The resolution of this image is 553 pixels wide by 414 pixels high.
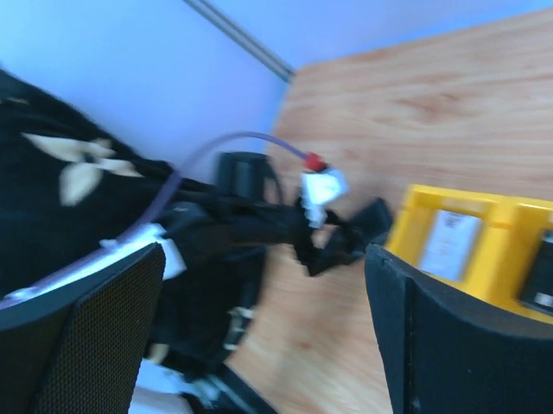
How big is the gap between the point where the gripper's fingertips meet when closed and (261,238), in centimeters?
33.3

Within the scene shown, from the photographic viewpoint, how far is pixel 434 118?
0.594 m

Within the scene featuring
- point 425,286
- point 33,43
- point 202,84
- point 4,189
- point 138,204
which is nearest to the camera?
point 425,286

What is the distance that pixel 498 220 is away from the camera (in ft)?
1.279

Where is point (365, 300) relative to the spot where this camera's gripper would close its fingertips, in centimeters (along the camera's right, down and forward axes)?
(14.0, 12.4, 41.6)

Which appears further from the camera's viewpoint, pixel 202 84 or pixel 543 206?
pixel 202 84

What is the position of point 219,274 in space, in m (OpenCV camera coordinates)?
(-0.102, 0.123, 0.677)

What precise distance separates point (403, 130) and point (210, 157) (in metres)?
0.442

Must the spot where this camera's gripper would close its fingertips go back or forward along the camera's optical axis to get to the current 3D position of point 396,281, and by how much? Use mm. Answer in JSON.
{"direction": "back", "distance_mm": 39}

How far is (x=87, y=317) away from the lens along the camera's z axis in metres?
0.090

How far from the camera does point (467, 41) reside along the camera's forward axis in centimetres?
59.7

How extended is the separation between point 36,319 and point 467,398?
0.085 m

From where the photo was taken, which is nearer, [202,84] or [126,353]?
[126,353]

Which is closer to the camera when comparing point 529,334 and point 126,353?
point 529,334

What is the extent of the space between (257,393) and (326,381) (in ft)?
0.507

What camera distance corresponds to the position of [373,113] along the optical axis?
69.6cm

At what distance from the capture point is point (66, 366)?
0.268 ft

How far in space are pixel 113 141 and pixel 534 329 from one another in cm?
67.7

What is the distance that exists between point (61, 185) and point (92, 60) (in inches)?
12.16

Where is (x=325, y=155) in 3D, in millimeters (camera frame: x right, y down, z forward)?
(99, -105, 755)

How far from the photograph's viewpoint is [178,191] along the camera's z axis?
25.94 inches

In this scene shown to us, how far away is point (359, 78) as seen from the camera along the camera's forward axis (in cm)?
76.2

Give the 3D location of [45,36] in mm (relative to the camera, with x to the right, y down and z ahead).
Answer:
(-412, -305, 658)

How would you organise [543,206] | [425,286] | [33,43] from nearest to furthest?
[425,286], [543,206], [33,43]

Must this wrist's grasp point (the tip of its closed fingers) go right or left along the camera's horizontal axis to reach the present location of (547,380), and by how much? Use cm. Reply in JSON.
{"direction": "right", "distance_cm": 4.3}

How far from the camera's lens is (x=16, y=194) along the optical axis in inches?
19.44

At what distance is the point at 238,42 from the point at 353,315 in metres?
0.674
